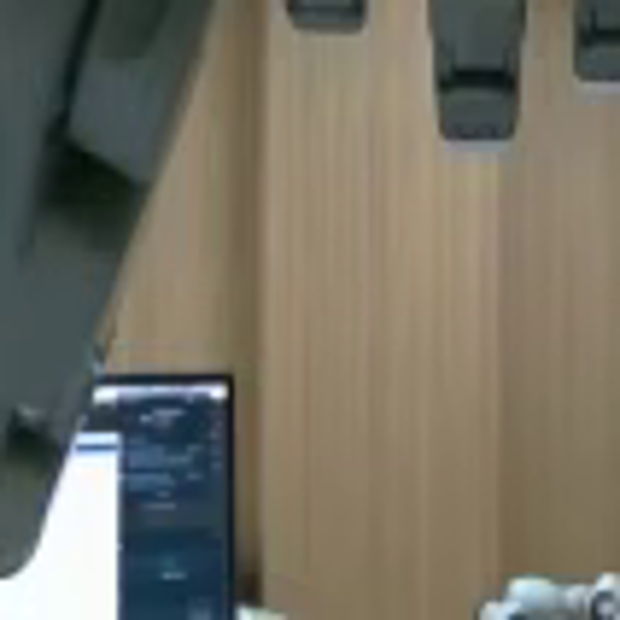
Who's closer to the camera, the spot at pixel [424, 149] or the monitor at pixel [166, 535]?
Comparing the spot at pixel [424, 149] and the monitor at pixel [166, 535], the smaller distance from the camera belongs to the monitor at pixel [166, 535].
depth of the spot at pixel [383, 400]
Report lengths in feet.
The camera depth at the spot at pixel [383, 400] is 8.6 ft.
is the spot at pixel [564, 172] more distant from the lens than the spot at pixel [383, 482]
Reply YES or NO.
YES
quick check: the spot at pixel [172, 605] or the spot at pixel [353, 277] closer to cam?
Looking at the spot at pixel [172, 605] and the spot at pixel [353, 277], what sits nearer the lens is the spot at pixel [172, 605].
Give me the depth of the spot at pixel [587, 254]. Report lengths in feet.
The range from the camera to the spot at pixel [587, 254] is 10.2 ft.
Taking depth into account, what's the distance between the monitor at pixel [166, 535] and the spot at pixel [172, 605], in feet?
The straight-line distance between the monitor at pixel [166, 535] and the spot at pixel [172, 605] is 0.2 ft.
